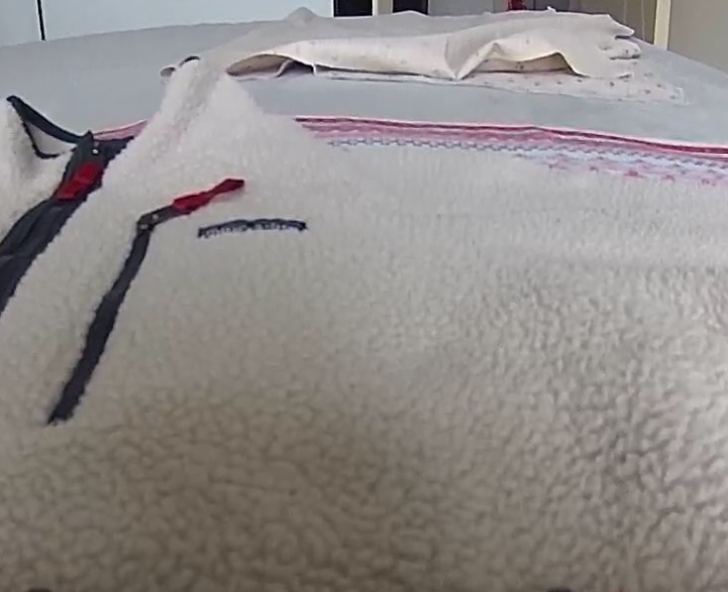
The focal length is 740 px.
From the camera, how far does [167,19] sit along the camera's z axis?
6.561 feet

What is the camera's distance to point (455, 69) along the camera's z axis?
0.743 metres

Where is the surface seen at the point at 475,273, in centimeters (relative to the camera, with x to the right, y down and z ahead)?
(3.9, -0.9, 26.0)

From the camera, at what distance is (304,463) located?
168 mm

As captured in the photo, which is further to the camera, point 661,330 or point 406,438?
point 661,330

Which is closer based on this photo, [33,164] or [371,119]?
[33,164]

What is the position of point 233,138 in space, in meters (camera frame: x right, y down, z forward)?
(-0.070, -0.088, 0.394)

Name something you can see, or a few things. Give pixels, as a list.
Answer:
- bed [109,60]

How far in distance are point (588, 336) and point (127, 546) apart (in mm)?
140

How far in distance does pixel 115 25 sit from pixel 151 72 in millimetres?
1413

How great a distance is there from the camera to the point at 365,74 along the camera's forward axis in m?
0.738

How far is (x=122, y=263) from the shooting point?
285mm

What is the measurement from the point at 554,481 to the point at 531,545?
0.021 metres

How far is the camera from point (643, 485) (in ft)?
0.507

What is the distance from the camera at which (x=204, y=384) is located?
0.198m

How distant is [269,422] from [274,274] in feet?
0.304

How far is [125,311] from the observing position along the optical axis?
24.6 cm
